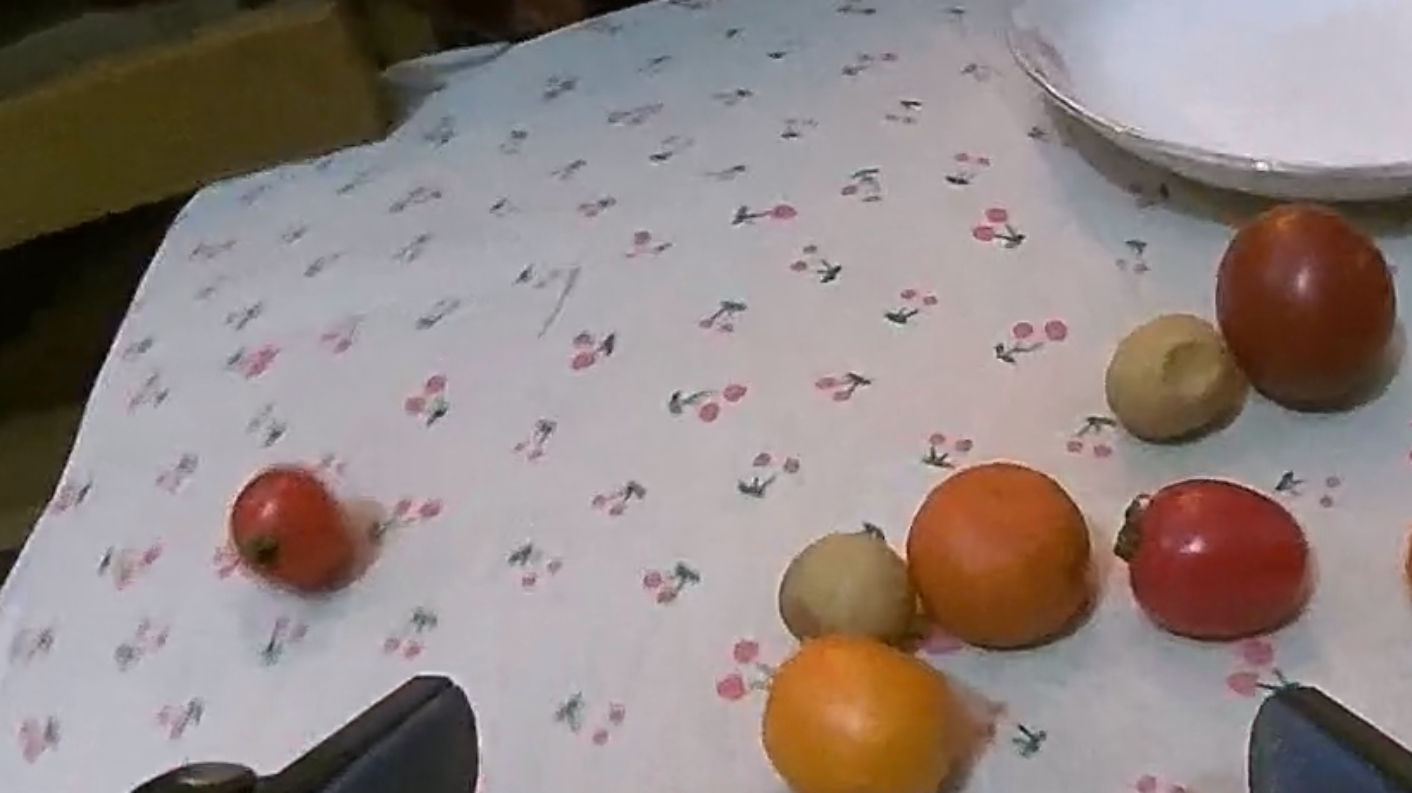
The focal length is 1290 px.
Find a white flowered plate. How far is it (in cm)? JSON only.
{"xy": [1252, 30], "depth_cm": 38.6}
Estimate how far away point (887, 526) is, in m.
0.273
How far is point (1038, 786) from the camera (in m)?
0.221
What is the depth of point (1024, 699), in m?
0.236
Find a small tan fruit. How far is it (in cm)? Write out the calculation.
Position in the image: (1176, 380)
Edge pixels: (1116, 413), (1228, 349)
Apparent span = √((1228 − 1116)² + (413 − 349)²) = 129 px
True span ≈ 2.8 cm
Depth = focal length × true span / apparent span = 1290 × 2.8 / 129 = 28.0 cm
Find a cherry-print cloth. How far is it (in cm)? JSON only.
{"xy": [697, 280], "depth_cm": 34.5}
